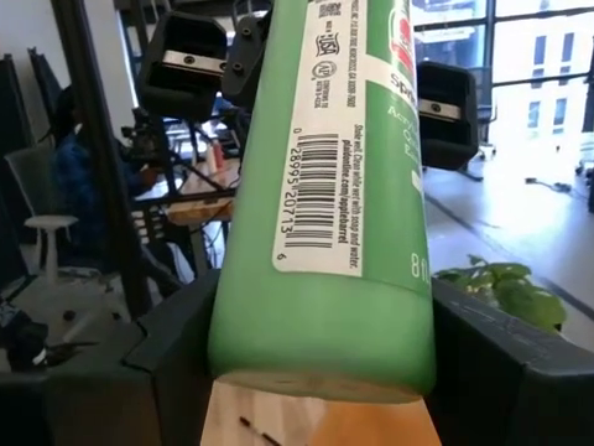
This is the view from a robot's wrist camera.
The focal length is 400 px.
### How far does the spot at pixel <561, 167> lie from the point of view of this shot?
437.9 cm

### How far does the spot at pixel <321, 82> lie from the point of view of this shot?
9.7 cm

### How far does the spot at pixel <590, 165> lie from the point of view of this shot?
392.4 cm

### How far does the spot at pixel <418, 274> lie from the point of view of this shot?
8.3 cm

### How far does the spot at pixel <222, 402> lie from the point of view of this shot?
67.9 cm

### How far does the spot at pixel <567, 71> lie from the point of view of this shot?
456.5 cm

